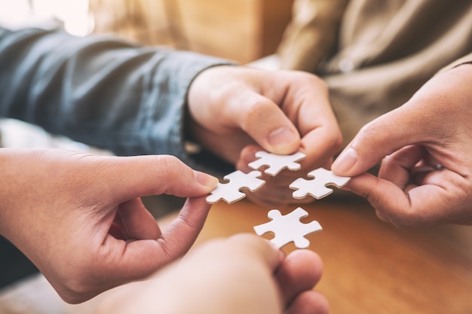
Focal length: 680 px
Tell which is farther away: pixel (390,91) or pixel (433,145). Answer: Pixel (390,91) is further away.
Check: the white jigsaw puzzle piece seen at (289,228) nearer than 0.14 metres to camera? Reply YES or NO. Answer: NO
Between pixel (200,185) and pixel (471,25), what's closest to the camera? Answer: Going with pixel (200,185).
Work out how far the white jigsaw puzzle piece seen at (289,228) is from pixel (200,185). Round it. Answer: approx 0.05 metres
